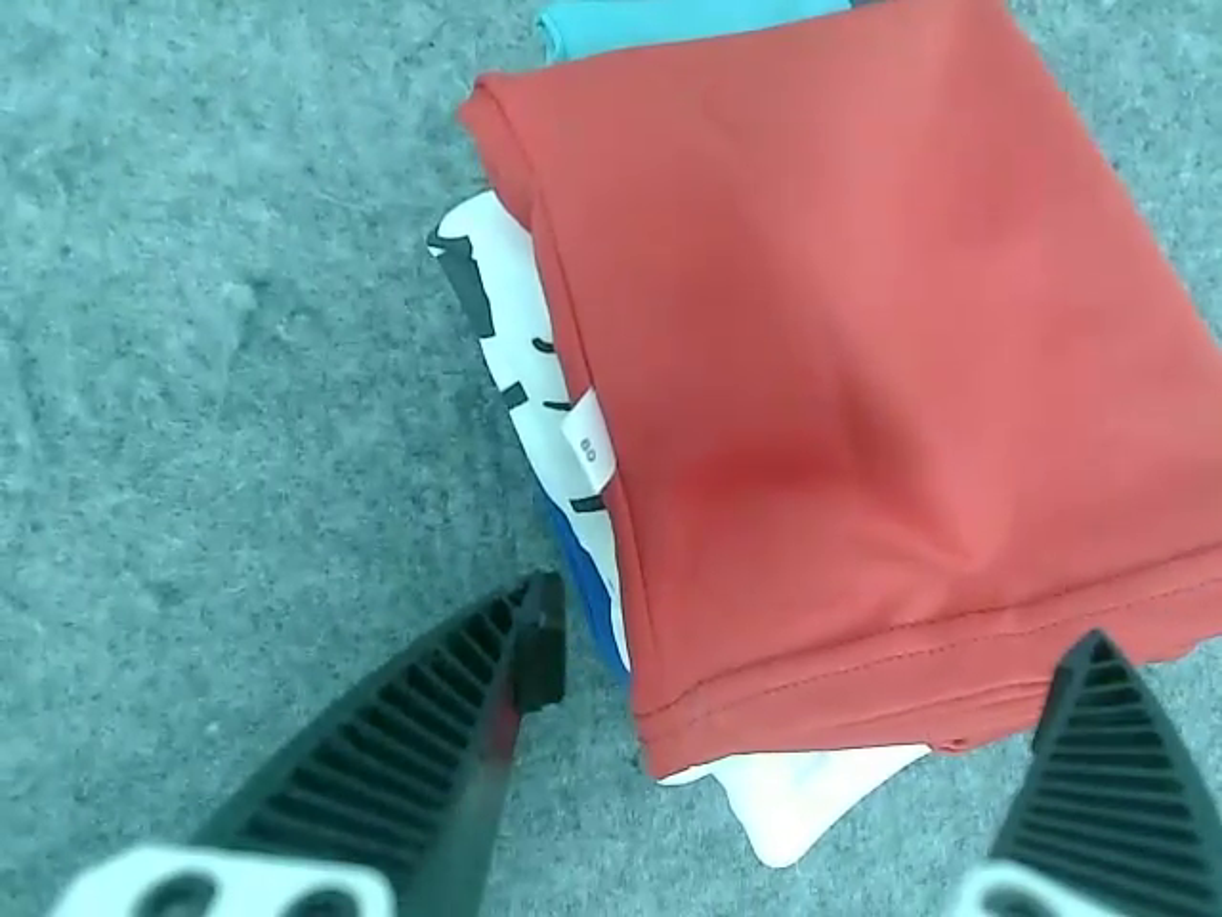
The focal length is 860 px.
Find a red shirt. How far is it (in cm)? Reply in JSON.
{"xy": [860, 365], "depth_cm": 18.5}
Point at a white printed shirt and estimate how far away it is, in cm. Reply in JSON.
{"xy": [512, 316], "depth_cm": 19.2}
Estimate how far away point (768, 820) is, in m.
0.207
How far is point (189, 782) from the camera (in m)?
0.218
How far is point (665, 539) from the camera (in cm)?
17.6
